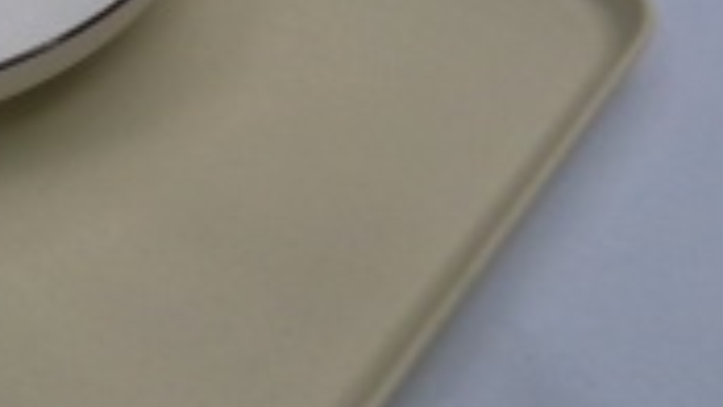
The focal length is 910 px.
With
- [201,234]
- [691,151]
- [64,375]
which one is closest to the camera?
[64,375]

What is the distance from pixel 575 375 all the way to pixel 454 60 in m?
0.100

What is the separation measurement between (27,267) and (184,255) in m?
0.036

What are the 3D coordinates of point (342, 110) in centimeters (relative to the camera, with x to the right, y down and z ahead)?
(-0.6, -2.4, 23.9)

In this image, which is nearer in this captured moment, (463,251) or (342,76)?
(463,251)

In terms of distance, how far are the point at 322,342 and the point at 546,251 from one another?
5.7 cm

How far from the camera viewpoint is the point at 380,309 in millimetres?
198

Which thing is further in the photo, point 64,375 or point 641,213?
point 641,213

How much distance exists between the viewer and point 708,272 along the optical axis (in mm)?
214

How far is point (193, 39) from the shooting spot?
251 millimetres

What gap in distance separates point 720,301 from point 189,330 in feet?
0.380

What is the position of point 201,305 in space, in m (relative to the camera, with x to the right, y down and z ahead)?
(-0.035, 0.022, 0.193)

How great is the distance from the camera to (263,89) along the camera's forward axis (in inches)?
9.48

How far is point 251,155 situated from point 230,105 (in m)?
0.019

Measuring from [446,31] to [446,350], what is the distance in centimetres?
10.6

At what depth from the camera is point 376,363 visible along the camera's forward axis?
18.8 cm

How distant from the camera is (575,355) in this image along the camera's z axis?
0.196m

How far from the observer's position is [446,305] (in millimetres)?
190

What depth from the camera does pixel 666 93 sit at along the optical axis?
10.07 inches

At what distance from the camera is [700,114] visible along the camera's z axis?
0.252 metres

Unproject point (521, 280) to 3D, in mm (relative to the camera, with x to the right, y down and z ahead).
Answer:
(34, 17, 207)

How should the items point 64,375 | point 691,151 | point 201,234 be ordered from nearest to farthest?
point 64,375 < point 201,234 < point 691,151
